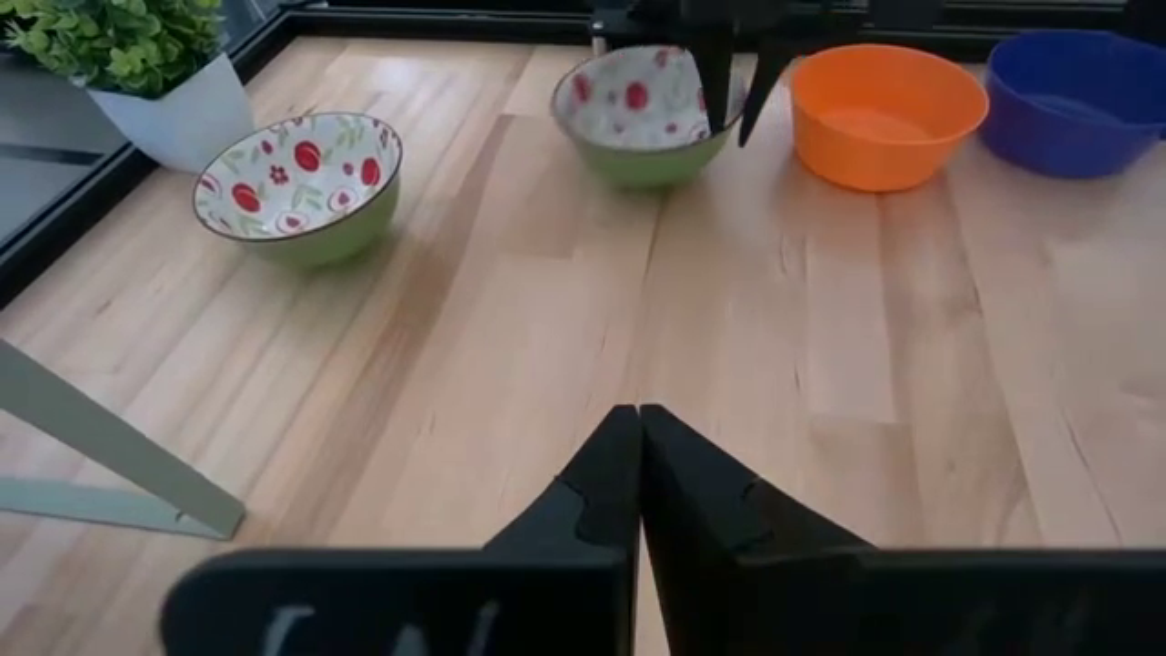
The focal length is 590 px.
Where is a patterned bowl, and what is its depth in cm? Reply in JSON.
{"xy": [297, 192], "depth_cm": 39.0}
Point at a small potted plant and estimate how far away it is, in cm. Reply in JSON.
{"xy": [135, 51], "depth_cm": 35.5}
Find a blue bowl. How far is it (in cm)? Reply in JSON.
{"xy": [1075, 82], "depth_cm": 41.6}
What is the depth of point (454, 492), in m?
0.271
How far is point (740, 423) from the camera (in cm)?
28.5
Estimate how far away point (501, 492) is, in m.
0.269
